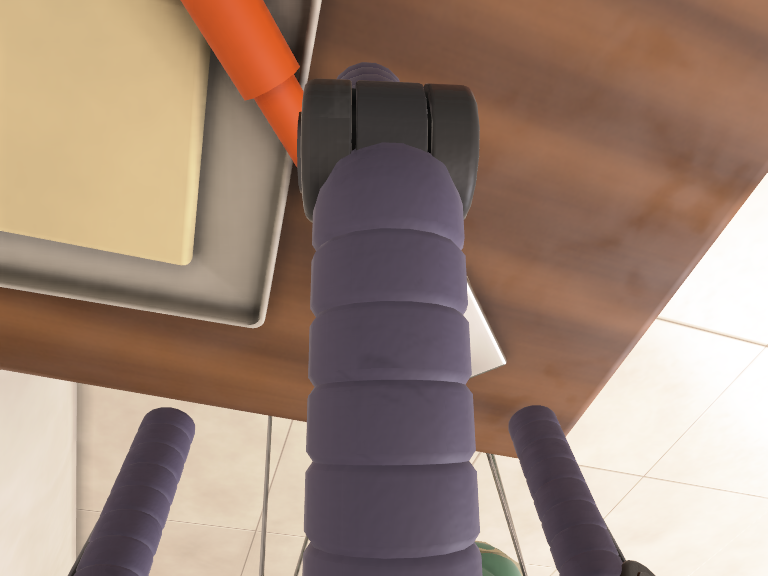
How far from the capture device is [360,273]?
0.041 meters

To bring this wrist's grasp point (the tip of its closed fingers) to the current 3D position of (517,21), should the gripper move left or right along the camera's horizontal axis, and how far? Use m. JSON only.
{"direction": "right", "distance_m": 0.054}

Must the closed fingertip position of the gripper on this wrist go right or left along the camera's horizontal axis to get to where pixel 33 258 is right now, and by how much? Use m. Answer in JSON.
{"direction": "left", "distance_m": 0.145}

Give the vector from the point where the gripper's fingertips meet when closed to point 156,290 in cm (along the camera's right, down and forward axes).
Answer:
(-9.8, -1.1, 10.8)

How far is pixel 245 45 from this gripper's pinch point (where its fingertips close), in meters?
0.096

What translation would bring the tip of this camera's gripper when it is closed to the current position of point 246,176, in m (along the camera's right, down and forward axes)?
(-0.049, -0.057, 0.080)

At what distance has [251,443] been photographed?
1506mm

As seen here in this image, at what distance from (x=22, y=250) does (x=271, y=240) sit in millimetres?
108

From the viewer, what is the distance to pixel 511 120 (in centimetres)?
20.6

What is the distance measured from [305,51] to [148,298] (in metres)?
0.131

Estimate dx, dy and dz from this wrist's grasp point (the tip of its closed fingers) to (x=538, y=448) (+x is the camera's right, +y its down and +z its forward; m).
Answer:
(0.046, 0.029, 0.004)

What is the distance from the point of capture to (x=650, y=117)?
0.686ft

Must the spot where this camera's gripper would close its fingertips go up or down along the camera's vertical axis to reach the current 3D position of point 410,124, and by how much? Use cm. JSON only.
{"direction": "up", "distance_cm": 2.7}

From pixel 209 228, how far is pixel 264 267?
2.9 cm

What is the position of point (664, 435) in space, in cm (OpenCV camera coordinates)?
(85.8, 45.1, 159.5)

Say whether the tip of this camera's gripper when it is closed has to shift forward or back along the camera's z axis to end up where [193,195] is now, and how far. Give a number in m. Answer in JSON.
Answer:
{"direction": "forward", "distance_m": 0.075}

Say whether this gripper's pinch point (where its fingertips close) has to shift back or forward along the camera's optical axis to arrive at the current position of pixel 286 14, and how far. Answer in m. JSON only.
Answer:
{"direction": "forward", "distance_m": 0.048}

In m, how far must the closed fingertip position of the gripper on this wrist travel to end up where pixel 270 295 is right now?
0.126

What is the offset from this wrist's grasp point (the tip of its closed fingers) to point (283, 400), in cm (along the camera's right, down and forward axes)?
(-4.9, 4.9, 15.6)

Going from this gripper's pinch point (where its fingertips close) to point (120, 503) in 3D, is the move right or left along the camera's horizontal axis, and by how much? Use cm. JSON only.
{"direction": "left", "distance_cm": 5.1}
